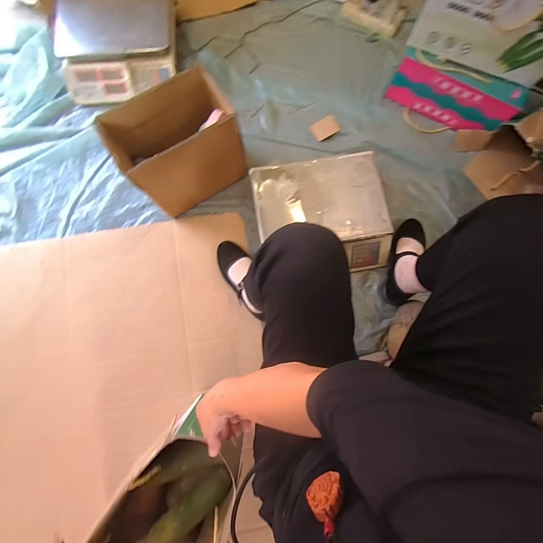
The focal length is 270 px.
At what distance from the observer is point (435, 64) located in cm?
71.6

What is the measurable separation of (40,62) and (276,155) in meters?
0.792

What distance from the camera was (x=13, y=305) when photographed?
2.465 ft

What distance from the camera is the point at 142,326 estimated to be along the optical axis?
0.762m

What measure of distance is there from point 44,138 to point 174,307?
2.216 ft

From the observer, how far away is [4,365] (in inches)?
28.86

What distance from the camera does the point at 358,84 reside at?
0.874 meters

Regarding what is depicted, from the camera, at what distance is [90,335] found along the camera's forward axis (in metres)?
0.753

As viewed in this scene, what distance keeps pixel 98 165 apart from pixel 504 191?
4.026ft

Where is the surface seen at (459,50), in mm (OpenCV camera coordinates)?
(490, -576, 694)

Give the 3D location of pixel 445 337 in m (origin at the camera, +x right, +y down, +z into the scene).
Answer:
(0.246, 0.092, 0.389)

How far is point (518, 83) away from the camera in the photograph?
71.1cm

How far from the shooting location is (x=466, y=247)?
0.386 metres

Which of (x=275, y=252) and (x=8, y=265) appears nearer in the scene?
(x=275, y=252)

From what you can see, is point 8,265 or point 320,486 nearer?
point 320,486

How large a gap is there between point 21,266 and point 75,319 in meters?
0.219

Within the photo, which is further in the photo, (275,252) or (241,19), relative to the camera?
(241,19)

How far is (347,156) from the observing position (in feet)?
2.342

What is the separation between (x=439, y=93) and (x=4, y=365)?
1.398m

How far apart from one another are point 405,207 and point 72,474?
44.33 inches

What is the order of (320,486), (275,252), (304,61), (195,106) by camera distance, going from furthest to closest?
(304,61)
(195,106)
(275,252)
(320,486)

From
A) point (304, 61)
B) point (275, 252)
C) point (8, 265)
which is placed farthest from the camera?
point (304, 61)

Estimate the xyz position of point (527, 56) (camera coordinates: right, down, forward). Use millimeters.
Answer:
(632, -532, 658)
